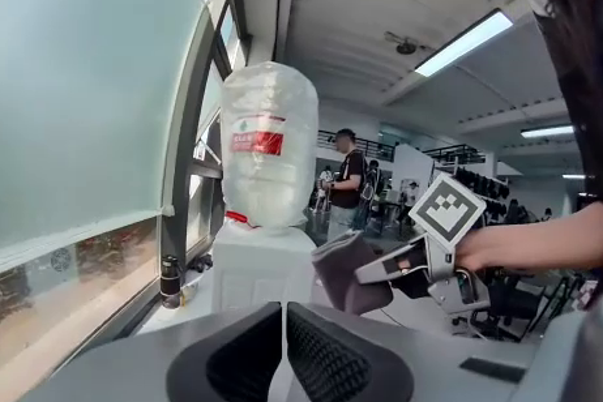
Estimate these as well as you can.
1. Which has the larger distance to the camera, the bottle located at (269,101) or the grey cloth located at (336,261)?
The bottle
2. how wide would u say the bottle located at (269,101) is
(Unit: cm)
~26.2cm
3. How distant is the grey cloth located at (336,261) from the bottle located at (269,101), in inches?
~16.4in
